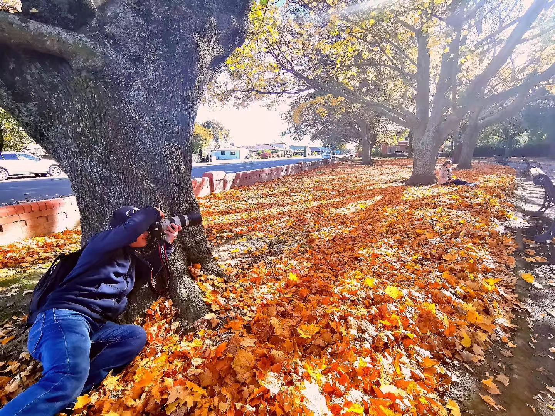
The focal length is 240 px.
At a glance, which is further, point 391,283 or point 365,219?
point 365,219

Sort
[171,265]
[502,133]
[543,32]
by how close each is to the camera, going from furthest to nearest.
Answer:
1. [502,133]
2. [543,32]
3. [171,265]

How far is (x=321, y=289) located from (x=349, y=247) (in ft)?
4.45

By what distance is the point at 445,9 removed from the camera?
7.97m

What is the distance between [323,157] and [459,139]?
22827 millimetres

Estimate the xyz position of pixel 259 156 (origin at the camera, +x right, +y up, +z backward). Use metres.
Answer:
(-4.44, 12.65, -59.16)

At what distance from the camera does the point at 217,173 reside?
9.02 metres

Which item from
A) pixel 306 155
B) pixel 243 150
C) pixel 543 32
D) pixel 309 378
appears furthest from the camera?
pixel 306 155

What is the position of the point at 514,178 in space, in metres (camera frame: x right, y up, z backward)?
(11.01, 1.35, -11.08)

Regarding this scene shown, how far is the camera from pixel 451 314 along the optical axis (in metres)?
2.29

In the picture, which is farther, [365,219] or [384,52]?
[384,52]

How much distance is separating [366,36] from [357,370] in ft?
35.4

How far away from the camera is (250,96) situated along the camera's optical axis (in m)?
11.0

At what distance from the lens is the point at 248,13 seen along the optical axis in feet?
9.21

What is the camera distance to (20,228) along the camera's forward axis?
3.88 meters

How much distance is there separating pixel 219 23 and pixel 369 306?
10.9ft

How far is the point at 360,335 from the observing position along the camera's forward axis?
1993mm

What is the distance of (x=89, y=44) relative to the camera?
187cm

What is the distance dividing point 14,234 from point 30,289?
2050 mm

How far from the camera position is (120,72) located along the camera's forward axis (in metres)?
2.03

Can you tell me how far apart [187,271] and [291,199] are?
559 centimetres

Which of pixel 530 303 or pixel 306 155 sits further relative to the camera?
pixel 306 155

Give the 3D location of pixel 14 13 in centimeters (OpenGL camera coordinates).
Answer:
(-212, 157, -192)
